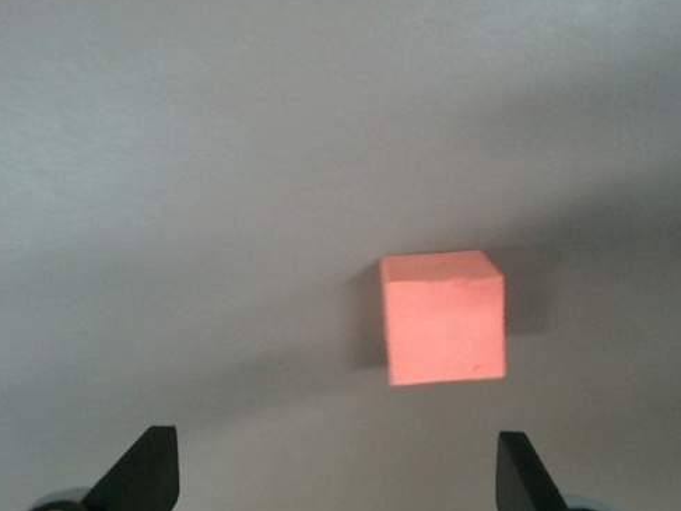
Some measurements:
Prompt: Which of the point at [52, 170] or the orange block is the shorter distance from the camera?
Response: The orange block is closer.

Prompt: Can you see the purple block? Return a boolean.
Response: false

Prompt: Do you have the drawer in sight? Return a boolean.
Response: false

